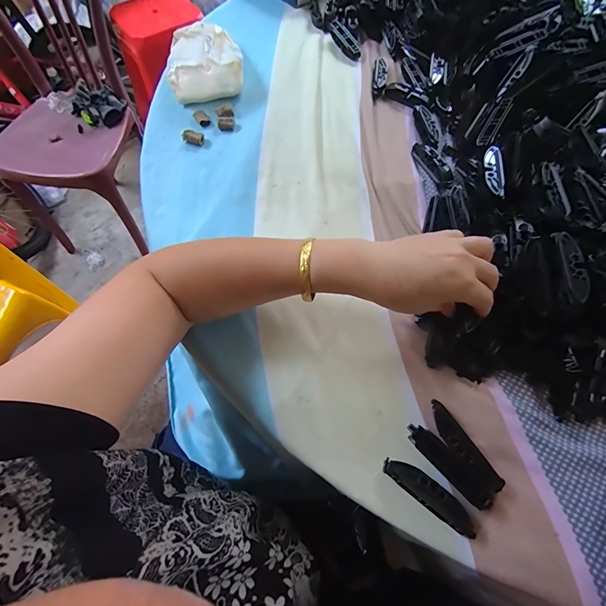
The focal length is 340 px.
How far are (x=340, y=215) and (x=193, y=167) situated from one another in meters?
0.208

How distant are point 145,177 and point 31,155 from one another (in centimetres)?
97.1

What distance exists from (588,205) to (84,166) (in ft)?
4.177

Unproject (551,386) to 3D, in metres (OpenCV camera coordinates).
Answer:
(0.232, 0.078, 0.317)

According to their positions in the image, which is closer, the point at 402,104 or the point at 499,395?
the point at 499,395

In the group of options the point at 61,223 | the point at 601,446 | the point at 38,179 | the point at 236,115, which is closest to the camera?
the point at 601,446

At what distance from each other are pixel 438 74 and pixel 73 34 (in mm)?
1504

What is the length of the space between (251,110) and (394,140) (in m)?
0.211

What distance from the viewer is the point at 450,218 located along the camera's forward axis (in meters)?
0.370

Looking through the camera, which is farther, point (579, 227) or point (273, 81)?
point (273, 81)

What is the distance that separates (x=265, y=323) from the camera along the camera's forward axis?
341 mm

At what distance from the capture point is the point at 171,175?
0.443 meters

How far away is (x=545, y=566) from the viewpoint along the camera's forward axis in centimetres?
26.5

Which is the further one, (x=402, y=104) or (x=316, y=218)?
(x=402, y=104)

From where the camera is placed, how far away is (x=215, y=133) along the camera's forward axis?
48.2 cm

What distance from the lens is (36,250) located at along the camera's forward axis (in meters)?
1.439

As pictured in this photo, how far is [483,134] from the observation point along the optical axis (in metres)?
0.423

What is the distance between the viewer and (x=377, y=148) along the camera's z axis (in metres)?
0.453

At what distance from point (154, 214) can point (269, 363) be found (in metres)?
0.249

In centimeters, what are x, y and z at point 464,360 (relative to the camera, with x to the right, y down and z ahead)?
(15.6, 5.6, 32.7)

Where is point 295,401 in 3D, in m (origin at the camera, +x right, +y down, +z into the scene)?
(-0.007, 0.092, 0.319)

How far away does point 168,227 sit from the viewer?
0.419 m

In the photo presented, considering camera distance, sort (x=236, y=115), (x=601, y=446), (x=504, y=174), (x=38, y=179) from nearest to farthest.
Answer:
1. (x=601, y=446)
2. (x=504, y=174)
3. (x=236, y=115)
4. (x=38, y=179)
